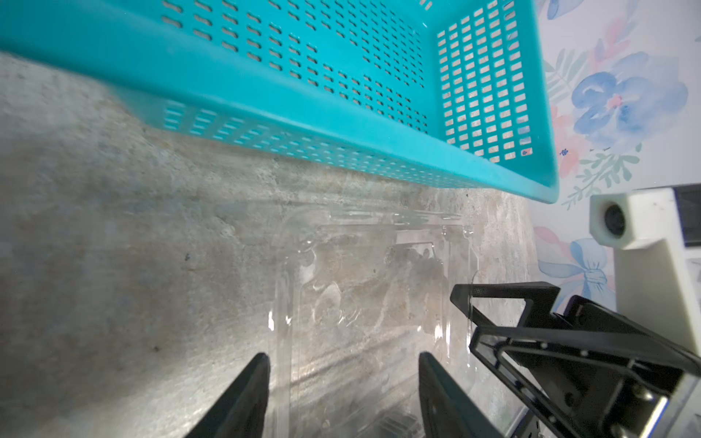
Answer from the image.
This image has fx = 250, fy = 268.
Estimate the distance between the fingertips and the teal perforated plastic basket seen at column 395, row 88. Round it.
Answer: approximately 25 cm
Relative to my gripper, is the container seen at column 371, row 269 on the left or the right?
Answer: right
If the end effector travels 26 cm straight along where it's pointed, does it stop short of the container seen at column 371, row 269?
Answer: no
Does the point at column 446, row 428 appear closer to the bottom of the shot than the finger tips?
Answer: yes
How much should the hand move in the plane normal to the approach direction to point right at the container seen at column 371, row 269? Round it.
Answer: 2 cm right / 4 cm down
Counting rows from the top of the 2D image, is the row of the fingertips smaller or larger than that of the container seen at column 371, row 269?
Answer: larger
